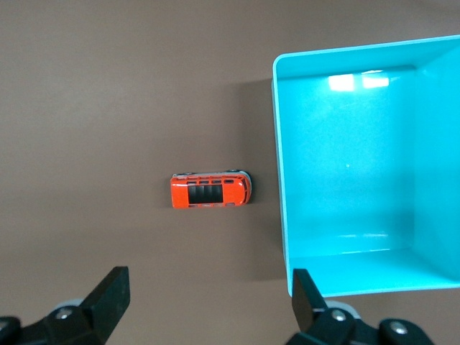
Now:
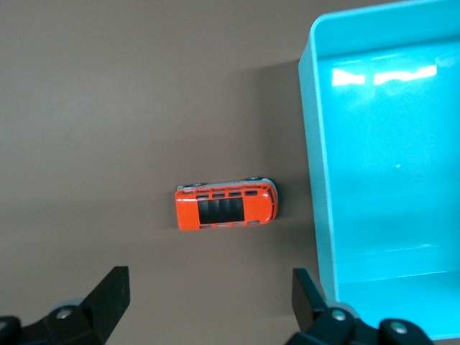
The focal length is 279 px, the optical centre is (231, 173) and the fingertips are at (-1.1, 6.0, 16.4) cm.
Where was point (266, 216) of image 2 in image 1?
[240, 200]
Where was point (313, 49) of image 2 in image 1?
[274, 78]
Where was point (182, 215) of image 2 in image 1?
[175, 197]
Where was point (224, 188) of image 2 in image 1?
[209, 176]
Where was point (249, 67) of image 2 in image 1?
[233, 82]
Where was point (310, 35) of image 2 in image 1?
[273, 67]
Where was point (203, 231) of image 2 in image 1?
[191, 210]
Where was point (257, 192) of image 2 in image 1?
[233, 181]
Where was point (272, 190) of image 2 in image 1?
[245, 180]
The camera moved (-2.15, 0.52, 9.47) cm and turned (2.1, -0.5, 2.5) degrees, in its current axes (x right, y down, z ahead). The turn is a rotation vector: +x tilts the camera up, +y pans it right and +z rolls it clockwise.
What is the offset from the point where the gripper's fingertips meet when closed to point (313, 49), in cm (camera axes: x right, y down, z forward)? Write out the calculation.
In image 1: (274, 78)
Lens distortion: small
With the camera's turn undone = (274, 78) rotated by (-2.1, 0.5, -2.5) degrees = (272, 87)
Disparity in x = 272 - 313 = -41 px
Pixels from centre = 272 - 231 = 41 px
Depth = (focal length * move right - pixels from centre * move ahead) / disparity = (279 * (-2.15) - 41 * 9.47) / (-41) = (-599.85 - 388.27) / (-41) = -988.12 / (-41) = 24.1 cm
Right of the camera = (x - centre x) * depth / focal length = (313 - 231) * 24.1 / 279 = 7.1 cm
Down from the camera = (y - centre y) * depth / focal length = (49 - 173) * 24.1 / 279 = -10.7 cm
From the fingertips = (right, down, depth) - fingertips = (7.1, -10.7, 24.1) - (-1.1, 6.0, 16.4) = (8.2, -16.7, 7.7) cm
Between the fingers? no
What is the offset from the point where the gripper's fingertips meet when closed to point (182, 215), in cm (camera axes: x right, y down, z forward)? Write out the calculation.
In image 1: (175, 197)
Lens distortion: small
With the camera's turn undone = (175, 197) rotated by (-2.1, 0.5, -2.5) degrees = (179, 210)
Disparity in y = 210 - 215 = -5 px, too small to triangulate
Estimated depth: about 31.5 cm
Right of the camera = (x - centre x) * depth / focal length = (182 - 231) * 31.5 / 279 = -5.5 cm
Down from the camera = (y - centre y) * depth / focal length = (215 - 173) * 31.5 / 279 = 4.7 cm
From the fingertips = (right, down, depth) - fingertips = (-5.5, 4.7, 31.5) - (-1.1, 6.0, 16.4) = (-4.4, -1.3, 15.1) cm
Between the fingers? no
